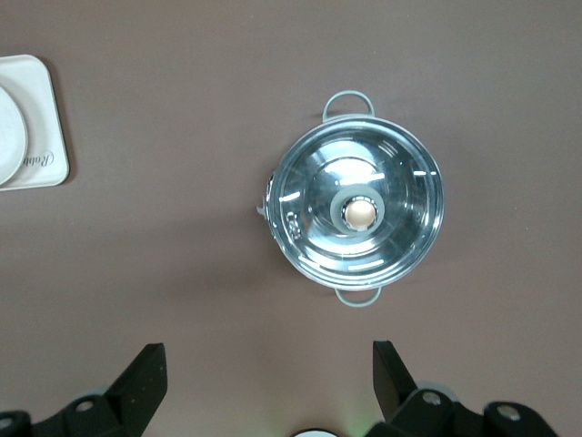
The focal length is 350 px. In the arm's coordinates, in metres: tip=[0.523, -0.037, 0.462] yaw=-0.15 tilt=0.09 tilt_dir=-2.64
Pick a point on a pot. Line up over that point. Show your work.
Pot: at (352, 208)
Spot straight below the gripper: (301, 217)
Gap right in the image ≈ 0.065 m
Gap up in the image ≈ 0.026 m
Image right, in the arm's axes = (cos(yaw), sin(yaw)) = (cos(-0.15), sin(-0.15)) = (0.989, -0.149)
Image up, in the arm's axes = (-sin(yaw), cos(yaw)) = (0.149, 0.989)
Move = gap right × image right + gap up × image up = 0.065 × (0.989, -0.149) + 0.026 × (0.149, 0.989) = (0.068, 0.016) m
Target = tip + move = (0.523, -0.037) + (0.068, 0.016) = (0.591, -0.021) m
Length of the move = √(0.068² + 0.016²) = 0.070 m
Lined up to begin with (within 0.02 m)? 0.070 ≥ 0.02, so no
